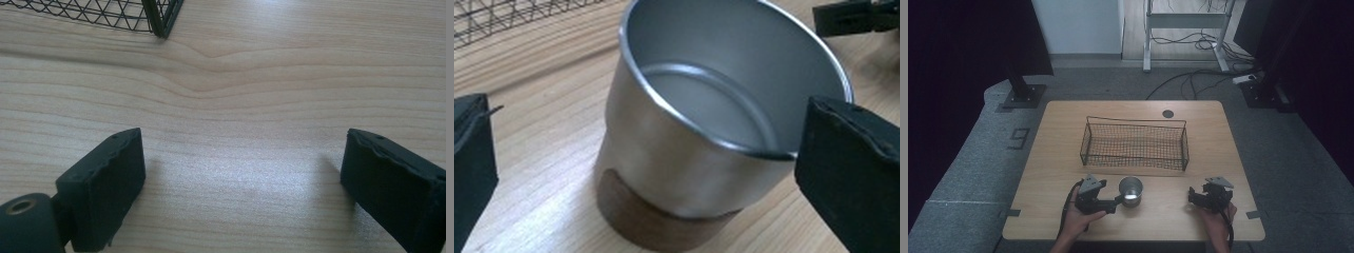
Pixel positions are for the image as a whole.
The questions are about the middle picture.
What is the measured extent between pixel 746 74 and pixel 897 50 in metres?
0.235

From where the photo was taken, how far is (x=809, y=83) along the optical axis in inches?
6.12

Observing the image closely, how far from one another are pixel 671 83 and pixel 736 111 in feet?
0.100

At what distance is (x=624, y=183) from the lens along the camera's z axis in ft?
0.473

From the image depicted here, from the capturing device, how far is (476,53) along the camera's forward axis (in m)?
0.200

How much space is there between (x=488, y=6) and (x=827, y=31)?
24.2 centimetres

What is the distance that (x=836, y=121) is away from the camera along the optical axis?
0.304 feet

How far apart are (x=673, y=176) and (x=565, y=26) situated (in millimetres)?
155

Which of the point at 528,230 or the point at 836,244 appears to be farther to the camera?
the point at 836,244

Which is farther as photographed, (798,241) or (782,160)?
(798,241)

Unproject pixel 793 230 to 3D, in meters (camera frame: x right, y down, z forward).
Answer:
(0.056, 0.051, 0.199)

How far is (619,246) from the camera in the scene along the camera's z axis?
163mm

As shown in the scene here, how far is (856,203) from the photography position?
87 mm

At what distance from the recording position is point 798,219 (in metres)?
0.204

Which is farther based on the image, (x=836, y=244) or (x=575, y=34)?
(x=575, y=34)

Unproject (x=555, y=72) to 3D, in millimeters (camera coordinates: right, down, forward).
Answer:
(-68, -30, 210)

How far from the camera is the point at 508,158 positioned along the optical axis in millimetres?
170
